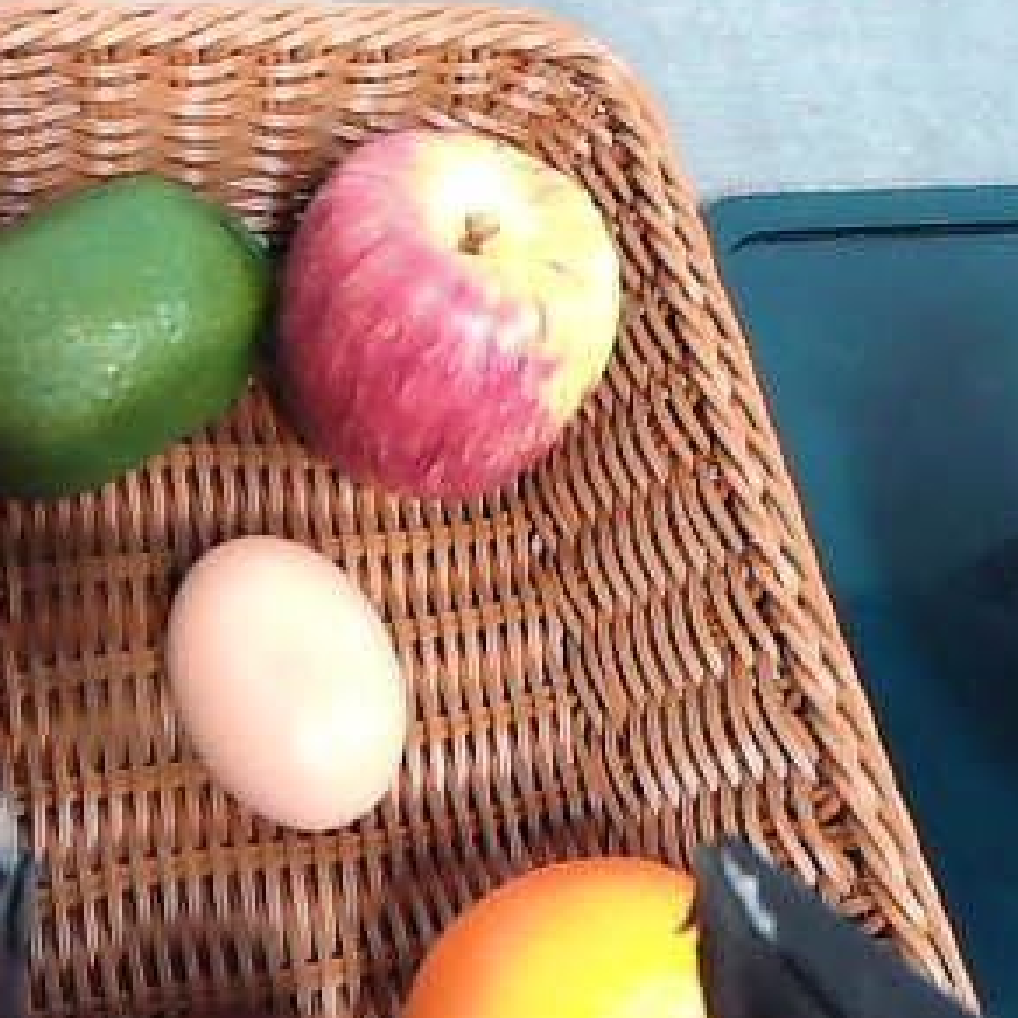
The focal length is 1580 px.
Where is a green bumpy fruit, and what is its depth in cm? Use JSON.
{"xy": [96, 334], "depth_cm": 30.2}
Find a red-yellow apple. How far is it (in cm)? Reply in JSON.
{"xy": [453, 267], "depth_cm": 30.8}
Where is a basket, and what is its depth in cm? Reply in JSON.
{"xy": [617, 631], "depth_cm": 34.9}
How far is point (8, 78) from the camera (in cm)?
33.3
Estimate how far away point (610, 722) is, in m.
0.346
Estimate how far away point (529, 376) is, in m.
0.314
